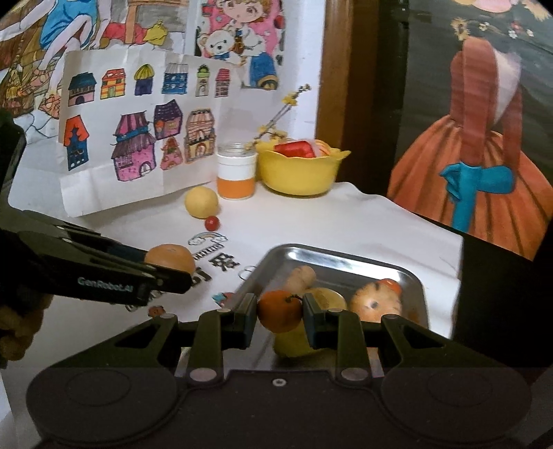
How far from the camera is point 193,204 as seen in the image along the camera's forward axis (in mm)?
416

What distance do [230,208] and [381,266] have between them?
0.986 feet

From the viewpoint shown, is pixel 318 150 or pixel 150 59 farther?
pixel 318 150

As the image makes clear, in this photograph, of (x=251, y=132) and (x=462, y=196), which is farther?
(x=462, y=196)

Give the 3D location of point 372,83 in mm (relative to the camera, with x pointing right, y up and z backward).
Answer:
(293, 488, -667)

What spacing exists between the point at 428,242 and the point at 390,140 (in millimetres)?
452

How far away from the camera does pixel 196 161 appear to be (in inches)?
18.63

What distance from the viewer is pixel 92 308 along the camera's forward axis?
228mm

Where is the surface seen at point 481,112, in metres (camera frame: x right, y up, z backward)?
(0.599, 0.373, -0.517)

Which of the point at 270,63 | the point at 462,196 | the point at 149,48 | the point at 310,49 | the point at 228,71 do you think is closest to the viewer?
the point at 149,48

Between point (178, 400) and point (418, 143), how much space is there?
0.85 m

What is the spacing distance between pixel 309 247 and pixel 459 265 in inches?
10.77

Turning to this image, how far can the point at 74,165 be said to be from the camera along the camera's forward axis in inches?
11.42

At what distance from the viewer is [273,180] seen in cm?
54.0

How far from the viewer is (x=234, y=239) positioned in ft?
1.28

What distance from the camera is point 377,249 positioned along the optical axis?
0.39 meters

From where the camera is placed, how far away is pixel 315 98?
2.038 ft

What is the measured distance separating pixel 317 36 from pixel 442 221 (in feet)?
2.23

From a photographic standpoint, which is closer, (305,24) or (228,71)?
(228,71)

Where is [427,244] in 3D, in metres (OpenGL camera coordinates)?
(0.271, -0.011, -0.419)

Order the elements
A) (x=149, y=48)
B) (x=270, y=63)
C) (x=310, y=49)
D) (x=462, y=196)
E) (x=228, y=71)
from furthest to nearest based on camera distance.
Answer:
(x=462, y=196)
(x=310, y=49)
(x=270, y=63)
(x=228, y=71)
(x=149, y=48)

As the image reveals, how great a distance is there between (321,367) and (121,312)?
213 millimetres

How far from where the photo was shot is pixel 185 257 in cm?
21.2
